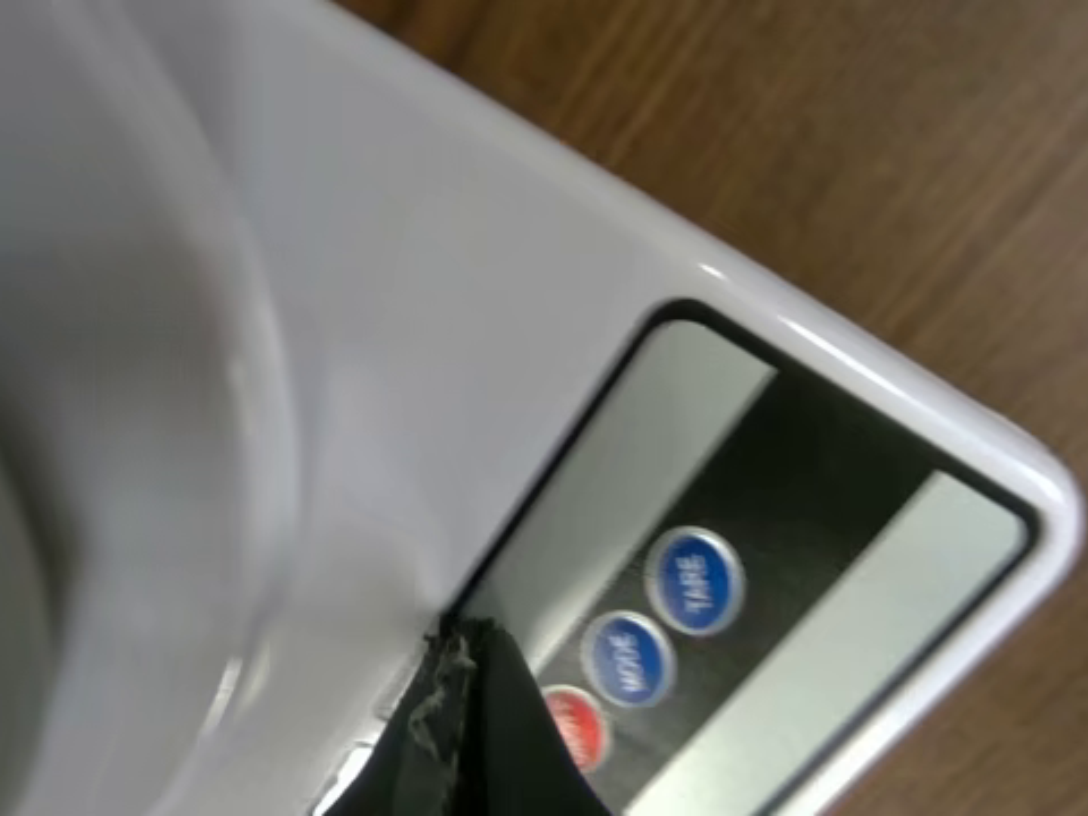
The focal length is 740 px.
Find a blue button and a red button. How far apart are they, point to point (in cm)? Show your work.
Blue button: pixel (692, 570), depth ≈ 8.9 cm
Red button: pixel (574, 710), depth ≈ 9.8 cm
Offset in the image plane ≈ 2.5 cm
Depth offset = 9.8 - 8.9 = 0.9 cm
Total distance = sqrt(offset in the image plane^2 + depth offset^2) = sqrt(2.5^2 + 0.9^2) = 2.7 cm
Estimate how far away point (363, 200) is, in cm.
7.9
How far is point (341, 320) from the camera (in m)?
0.083
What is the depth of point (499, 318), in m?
0.081
